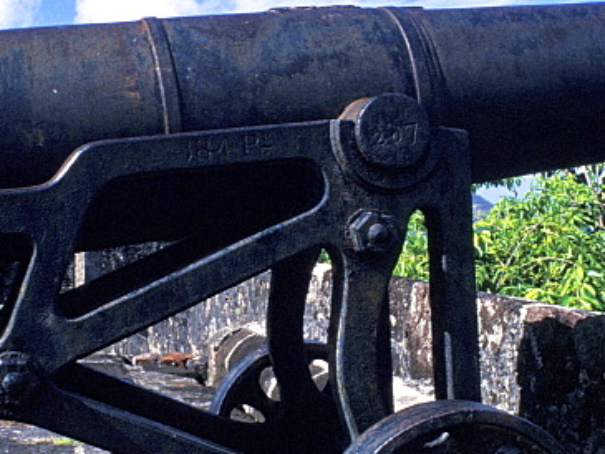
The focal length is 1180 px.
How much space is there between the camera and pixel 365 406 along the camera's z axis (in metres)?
2.73

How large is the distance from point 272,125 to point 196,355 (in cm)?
416

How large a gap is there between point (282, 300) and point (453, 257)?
0.83m

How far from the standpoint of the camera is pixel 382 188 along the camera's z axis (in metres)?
2.73

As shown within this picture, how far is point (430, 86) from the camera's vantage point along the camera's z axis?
292 cm

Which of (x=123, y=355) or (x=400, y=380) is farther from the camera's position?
(x=123, y=355)

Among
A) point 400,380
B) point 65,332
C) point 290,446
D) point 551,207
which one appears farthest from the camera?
point 551,207

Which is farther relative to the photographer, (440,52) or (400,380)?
(400,380)

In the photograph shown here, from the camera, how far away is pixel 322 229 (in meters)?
2.71

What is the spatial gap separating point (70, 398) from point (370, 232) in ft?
2.52

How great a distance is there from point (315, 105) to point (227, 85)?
22 cm

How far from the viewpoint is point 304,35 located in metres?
2.90

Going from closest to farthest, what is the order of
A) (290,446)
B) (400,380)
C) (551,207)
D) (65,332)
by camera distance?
(65,332) < (290,446) < (400,380) < (551,207)

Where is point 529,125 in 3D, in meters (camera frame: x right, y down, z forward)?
(0.58, -0.26, 3.08)

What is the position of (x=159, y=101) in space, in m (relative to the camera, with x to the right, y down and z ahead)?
(-0.33, -0.29, 2.76)

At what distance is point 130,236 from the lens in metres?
3.15

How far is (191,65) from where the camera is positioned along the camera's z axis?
111 inches

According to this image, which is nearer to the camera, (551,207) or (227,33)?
(227,33)

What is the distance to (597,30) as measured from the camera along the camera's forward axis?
3.10 meters

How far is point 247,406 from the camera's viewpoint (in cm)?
425

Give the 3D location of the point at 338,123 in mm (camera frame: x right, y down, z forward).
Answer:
(82, -237, 2706)

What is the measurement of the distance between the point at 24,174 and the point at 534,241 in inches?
142

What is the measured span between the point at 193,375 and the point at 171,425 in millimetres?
3186
